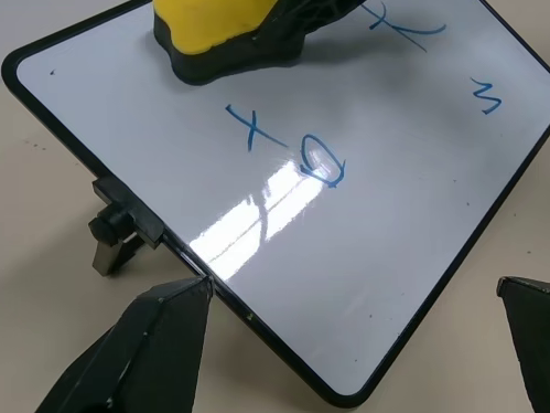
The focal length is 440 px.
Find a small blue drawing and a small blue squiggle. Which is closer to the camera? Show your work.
Small blue drawing: pixel (399, 30), depth ≈ 25.6 cm
Small blue squiggle: pixel (305, 168), depth ≈ 20.1 cm
Compare the depths: 20.1 < 25.6
Closer to the camera: small blue squiggle
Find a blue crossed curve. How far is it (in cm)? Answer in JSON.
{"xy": [251, 124], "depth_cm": 19.7}
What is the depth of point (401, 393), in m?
0.184
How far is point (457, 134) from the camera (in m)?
0.247
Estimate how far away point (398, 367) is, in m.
0.193
